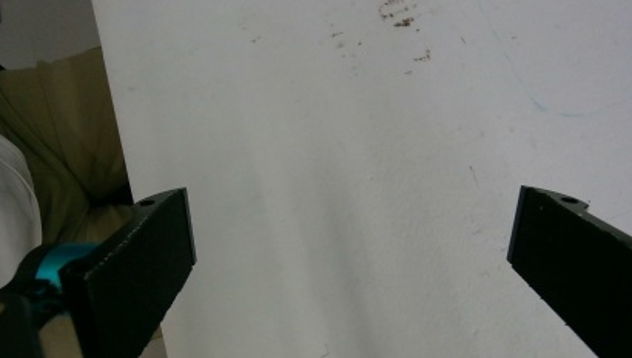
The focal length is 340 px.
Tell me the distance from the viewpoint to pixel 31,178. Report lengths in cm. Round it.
about 35 cm

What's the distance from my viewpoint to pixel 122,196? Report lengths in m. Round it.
about 0.45 m

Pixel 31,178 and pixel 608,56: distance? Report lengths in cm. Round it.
about 54 cm

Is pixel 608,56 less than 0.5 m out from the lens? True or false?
true

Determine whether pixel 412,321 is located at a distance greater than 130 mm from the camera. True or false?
true

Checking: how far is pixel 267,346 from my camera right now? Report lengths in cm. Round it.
about 22 cm

